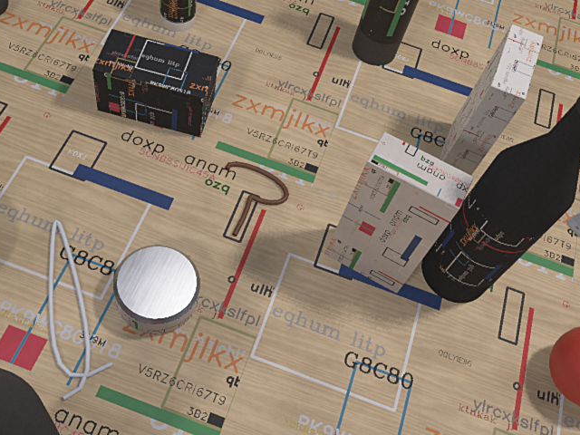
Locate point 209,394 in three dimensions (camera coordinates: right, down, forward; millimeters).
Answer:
(-77, 170, 652)

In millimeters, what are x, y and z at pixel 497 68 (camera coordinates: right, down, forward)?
(206, -149, 691)

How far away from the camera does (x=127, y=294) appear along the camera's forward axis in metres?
0.651

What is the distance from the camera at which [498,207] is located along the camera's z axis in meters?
0.602

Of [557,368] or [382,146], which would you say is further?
[557,368]

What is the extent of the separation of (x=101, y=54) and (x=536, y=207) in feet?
1.561

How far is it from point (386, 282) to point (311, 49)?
343 mm

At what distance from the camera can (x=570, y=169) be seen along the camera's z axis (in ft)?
1.841

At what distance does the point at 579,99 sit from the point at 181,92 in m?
0.401

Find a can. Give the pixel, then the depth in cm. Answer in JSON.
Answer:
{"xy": [156, 288], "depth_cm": 65.9}

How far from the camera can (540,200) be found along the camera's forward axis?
578mm

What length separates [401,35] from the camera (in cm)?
86.6

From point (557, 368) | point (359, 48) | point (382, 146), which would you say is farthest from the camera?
point (359, 48)

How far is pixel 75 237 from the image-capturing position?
0.710 metres

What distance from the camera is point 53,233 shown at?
70.3 cm

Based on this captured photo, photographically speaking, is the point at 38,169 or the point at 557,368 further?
the point at 38,169

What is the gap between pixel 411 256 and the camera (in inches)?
26.49

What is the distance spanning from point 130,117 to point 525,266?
19.08 inches
